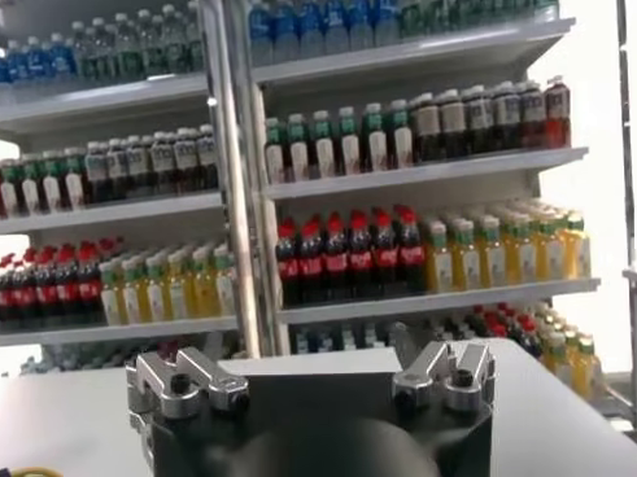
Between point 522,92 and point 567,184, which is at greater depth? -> Point 567,184.
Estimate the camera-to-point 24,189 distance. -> 1.28 m.
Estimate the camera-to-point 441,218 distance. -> 1.37 m.
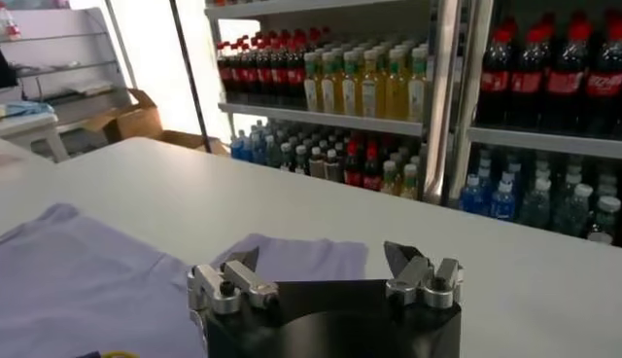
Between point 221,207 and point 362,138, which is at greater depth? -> Point 362,138.
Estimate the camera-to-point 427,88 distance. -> 0.76 m.
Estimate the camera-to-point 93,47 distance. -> 2.79 m.
